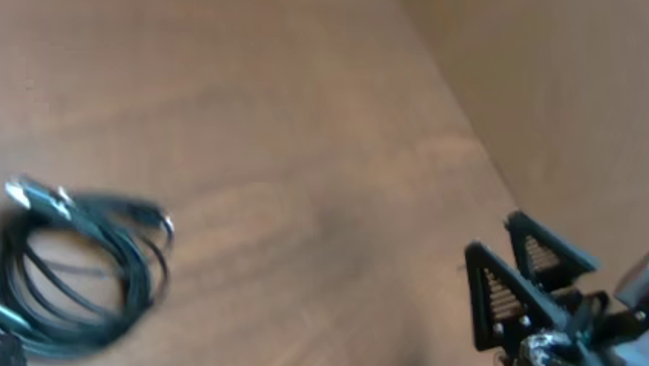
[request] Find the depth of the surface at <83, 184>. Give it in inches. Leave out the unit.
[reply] 15.3
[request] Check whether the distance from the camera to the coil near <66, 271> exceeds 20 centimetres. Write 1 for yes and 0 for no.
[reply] 1
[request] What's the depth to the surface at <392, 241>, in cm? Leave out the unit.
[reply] 64.8
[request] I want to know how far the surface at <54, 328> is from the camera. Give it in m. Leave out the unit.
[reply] 0.324
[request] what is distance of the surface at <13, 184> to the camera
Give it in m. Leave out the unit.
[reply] 0.341
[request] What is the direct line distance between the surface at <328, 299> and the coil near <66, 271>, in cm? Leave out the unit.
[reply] 26.6
